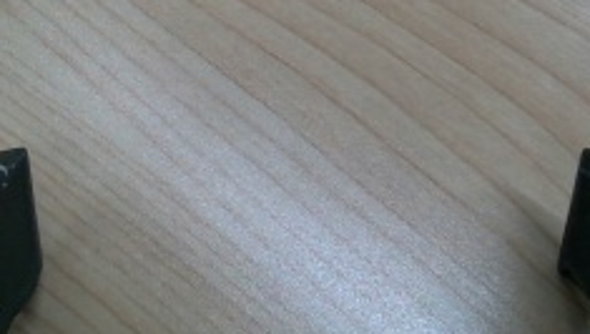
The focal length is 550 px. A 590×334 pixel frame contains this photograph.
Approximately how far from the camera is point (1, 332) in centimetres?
7.3

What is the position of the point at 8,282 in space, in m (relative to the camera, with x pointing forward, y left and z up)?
(0.074, 0.040, -0.016)

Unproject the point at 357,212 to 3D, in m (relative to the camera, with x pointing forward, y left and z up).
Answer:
(0.104, -0.011, -0.008)

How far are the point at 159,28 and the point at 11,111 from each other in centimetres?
3.6

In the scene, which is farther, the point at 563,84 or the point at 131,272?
the point at 563,84

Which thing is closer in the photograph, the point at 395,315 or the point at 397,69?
the point at 395,315

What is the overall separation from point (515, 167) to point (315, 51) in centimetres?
4.6

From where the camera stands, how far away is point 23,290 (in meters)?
0.085

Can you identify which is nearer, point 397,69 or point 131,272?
point 131,272

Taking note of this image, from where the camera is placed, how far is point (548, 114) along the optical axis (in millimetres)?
115

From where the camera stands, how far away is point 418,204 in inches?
4.14

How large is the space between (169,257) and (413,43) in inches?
2.69

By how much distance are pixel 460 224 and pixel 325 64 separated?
1.67 inches

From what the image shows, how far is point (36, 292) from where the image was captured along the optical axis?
95 millimetres

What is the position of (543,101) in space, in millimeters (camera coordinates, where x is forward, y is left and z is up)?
(116, -51, 14)

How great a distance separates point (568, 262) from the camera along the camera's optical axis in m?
0.099

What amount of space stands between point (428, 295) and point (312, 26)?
6.1cm

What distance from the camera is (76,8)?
118 millimetres

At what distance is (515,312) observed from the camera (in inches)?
3.88

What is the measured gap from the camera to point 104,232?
3.89 inches
